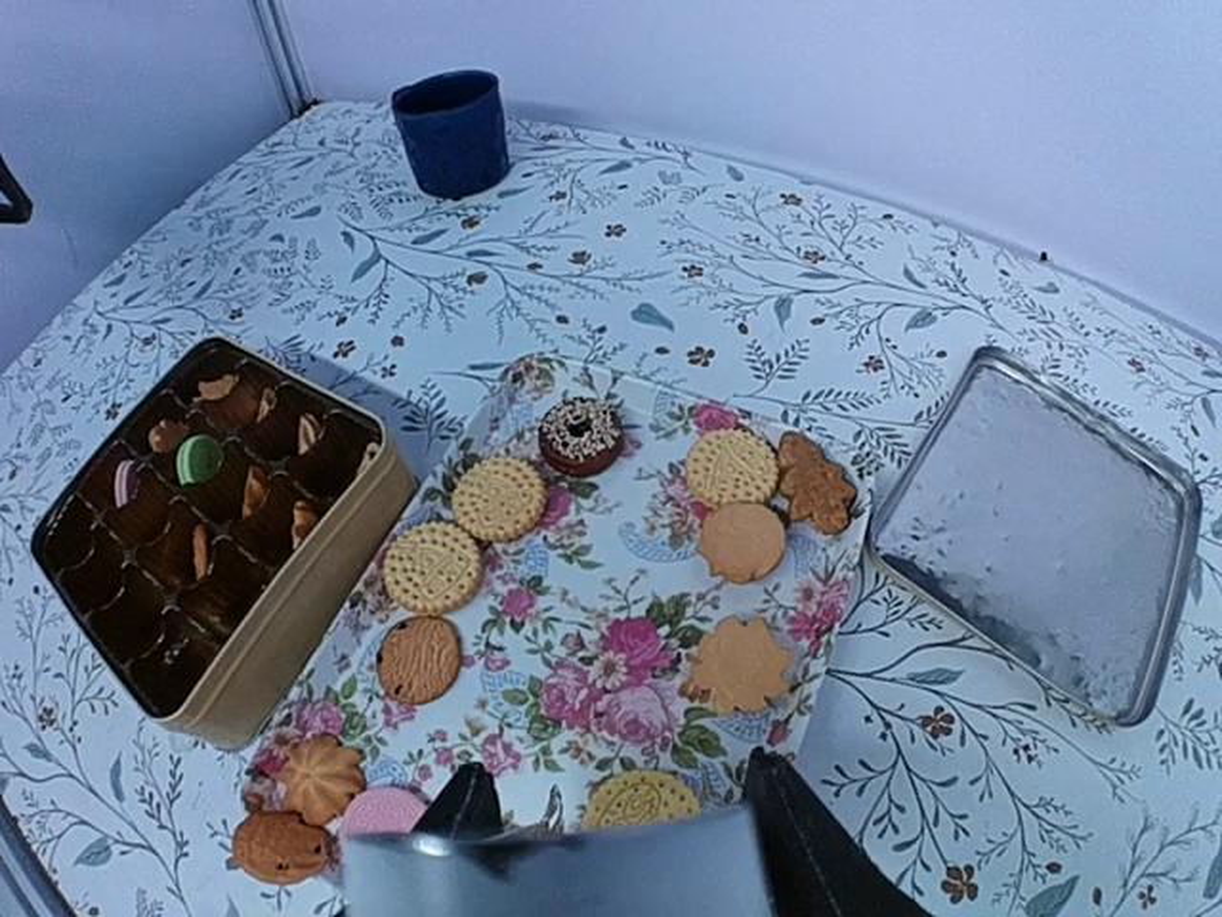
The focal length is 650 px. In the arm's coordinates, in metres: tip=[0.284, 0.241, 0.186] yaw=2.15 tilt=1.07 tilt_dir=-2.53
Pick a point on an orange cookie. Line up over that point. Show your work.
Orange cookie: at (745, 533)
Going straight down, the gripper lands at: (649, 836)
Offset right in the image ≈ 0.049 m
Offset up in the image ≈ 0.132 m
Image right, in the arm's axes = (cos(yaw), sin(yaw)) = (cos(2.15), sin(2.15)) = (-0.547, 0.837)
Image up, in the arm's axes = (-sin(yaw), cos(yaw)) = (-0.837, -0.547)
Move = offset right × image right + offset up × image up = 0.049 × (-0.547, 0.837) + 0.132 × (-0.837, -0.547) = (-0.137, -0.031) m
Target = tip + move = (0.284, 0.241) + (-0.137, -0.031) = (0.147, 0.210) m
Length of the move = √((-0.137)² + (-0.031)²) = 0.140 m
Lined up before the move (within 0.02 m)? 0.140 ≥ 0.02, so no
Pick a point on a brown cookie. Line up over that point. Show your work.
Brown cookie: at (422, 650)
Going straight down, the gripper lands at: (649, 836)
Offset right in the image ≈ -0.099 m
Offset up in the image ≈ 0.082 m
Image right, in the arm's axes = (cos(yaw), sin(yaw)) = (cos(2.15), sin(2.15)) = (-0.547, 0.837)
Image up, in the arm's axes = (-sin(yaw), cos(yaw)) = (-0.837, -0.547)
Move = offset right × image right + offset up × image up = -0.099 × (-0.547, 0.837) + 0.082 × (-0.837, -0.547) = (-0.014, -0.128) m
Target = tip + move = (0.284, 0.241) + (-0.014, -0.128) = (0.270, 0.113) m
Length of the move = √((-0.014)² + (-0.128)²) = 0.129 m
Lined up before the move (within 0.02 m)? 0.129 ≥ 0.02, so no
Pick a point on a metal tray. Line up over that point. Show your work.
Metal tray: at (1033, 520)
Going straight down, the gripper lands at: (649, 836)
Offset right in the image ≈ 0.218 m
Offset up in the image ≈ 0.136 m
Image right, in the arm's axes = (cos(yaw), sin(yaw)) = (cos(2.15), sin(2.15)) = (-0.547, 0.837)
Image up, in the arm's axes = (-sin(yaw), cos(yaw)) = (-0.837, -0.547)
Move = offset right × image right + offset up × image up = 0.218 × (-0.547, 0.837) + 0.136 × (-0.837, -0.547) = (-0.233, 0.108) m
Target = tip + move = (0.284, 0.241) + (-0.233, 0.108) = (0.051, 0.349) m
Length of the move = √((-0.233)² + 0.108²) = 0.257 m
Lined up before the move (within 0.02 m)? 0.257 ≥ 0.02, so no
